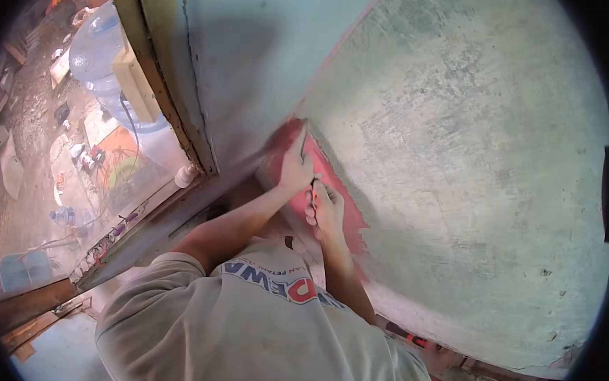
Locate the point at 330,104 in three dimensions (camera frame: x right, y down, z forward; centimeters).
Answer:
(5.7, -18.5, 43.2)

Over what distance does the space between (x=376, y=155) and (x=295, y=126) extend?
321 mm

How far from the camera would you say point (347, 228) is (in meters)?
0.736

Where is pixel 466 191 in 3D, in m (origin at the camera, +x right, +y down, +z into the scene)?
(0.270, 0.000, 0.278)

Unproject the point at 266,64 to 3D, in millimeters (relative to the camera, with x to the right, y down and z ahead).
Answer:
(-49, -172, 250)

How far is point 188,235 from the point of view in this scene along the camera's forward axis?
338 millimetres

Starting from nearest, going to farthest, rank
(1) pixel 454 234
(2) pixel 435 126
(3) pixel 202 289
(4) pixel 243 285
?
(3) pixel 202 289 → (4) pixel 243 285 → (2) pixel 435 126 → (1) pixel 454 234

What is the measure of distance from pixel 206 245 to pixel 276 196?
17.6cm

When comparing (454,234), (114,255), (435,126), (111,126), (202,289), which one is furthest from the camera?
(111,126)

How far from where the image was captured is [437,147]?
0.946ft

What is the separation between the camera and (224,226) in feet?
1.251

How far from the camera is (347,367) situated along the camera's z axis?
0.163 meters

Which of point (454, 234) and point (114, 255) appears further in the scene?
point (114, 255)

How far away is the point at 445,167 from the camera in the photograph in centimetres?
29.6

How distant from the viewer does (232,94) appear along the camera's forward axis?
273 millimetres

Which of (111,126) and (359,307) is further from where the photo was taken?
(111,126)

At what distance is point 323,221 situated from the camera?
0.442 m

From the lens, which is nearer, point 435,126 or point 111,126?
point 435,126

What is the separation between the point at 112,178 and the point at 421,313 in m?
1.380

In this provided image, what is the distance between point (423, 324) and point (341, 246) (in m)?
0.606

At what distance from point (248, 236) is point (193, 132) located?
9.13 inches

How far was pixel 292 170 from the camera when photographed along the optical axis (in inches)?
18.20

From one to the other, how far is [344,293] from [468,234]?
28.6 centimetres
